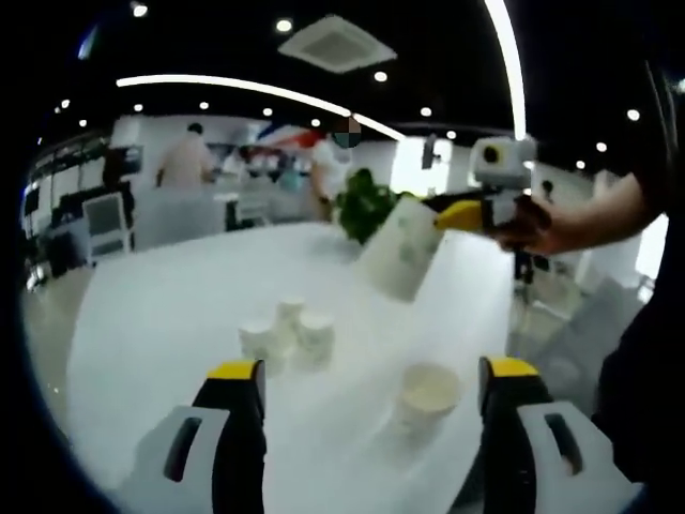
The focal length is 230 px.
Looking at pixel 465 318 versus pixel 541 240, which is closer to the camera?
pixel 541 240

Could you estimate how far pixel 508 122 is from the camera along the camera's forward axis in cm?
319.0

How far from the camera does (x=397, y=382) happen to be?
0.329 meters

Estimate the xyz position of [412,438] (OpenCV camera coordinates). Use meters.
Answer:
(0.060, 0.229, 0.230)

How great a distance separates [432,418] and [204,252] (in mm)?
893

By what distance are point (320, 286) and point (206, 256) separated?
471 millimetres

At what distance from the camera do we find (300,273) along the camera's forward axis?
671 millimetres

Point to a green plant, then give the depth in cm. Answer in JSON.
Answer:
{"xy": [364, 203], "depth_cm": 75.6}

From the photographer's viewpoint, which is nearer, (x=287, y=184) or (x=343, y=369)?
(x=343, y=369)

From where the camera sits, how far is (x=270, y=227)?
3.799ft

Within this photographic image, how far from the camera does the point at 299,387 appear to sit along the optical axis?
29.2cm

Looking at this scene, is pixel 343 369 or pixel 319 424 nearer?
pixel 319 424

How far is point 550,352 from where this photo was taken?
0.271 meters

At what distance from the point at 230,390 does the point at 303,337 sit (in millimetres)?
253

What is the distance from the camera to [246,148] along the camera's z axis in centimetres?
410.9

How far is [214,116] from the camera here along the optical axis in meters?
3.260

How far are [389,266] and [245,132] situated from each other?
5522 mm

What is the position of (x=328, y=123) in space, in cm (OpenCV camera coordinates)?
(-103.6, -376.1, 525.1)

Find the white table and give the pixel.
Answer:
(171, 311)
